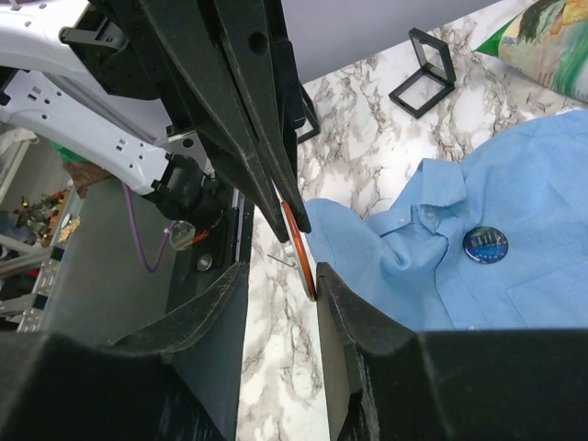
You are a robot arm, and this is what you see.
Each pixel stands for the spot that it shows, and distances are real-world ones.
**Question:** Checking: how far is the spot at 564,169 from the spot at 91,206? A rough figure will do. Don't use digits.
**Answer:** Nine hundred thirty-seven millimetres

**Question:** Checking: how far is the spot at 69,294 from the spot at 162,294? A rough figure will do. Don't use digits.
**Answer:** Two hundred ninety-four millimetres

**Question:** Checking: how far is the spot at 412,144 from the spot at 17,322? A rough figure will do. Don't use digits.
**Answer:** Nine hundred twenty-eight millimetres

**Question:** How far away from the viewer does the spot at 162,294 sit? A rough figure will do. Don't use digits.
**Answer:** Six hundred twenty-one millimetres

